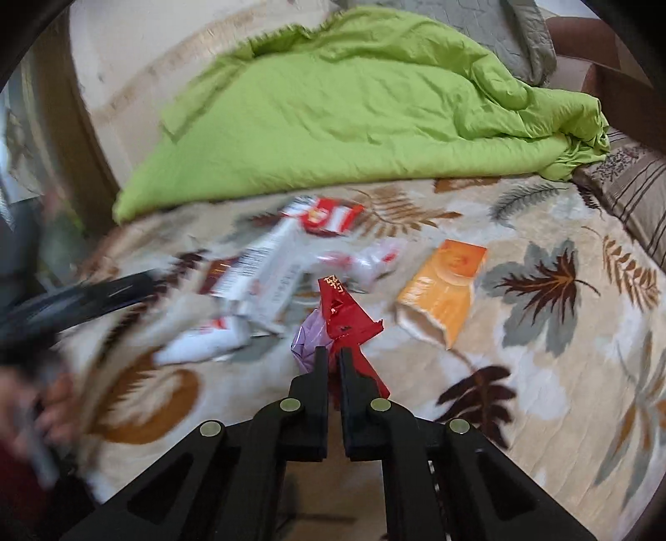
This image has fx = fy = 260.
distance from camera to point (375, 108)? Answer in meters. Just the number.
0.408

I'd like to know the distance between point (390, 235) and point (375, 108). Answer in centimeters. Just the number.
31.8

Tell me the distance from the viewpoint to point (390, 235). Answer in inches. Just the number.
11.2

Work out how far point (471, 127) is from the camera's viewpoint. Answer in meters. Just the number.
0.365

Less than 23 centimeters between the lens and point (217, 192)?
no

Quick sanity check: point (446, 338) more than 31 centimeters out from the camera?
no

